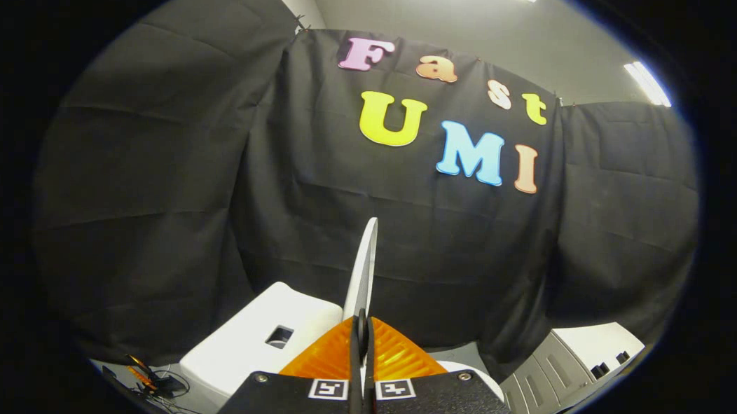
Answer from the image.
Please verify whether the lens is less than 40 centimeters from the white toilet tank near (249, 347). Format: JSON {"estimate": true}
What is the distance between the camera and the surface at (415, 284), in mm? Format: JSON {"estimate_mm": 1007}
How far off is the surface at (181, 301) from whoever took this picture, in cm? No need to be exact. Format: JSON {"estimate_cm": 61}
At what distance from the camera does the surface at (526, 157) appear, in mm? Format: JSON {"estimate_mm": 1083}
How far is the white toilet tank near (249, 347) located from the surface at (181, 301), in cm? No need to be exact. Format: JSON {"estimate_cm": 72}
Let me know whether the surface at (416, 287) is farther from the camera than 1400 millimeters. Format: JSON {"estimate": false}
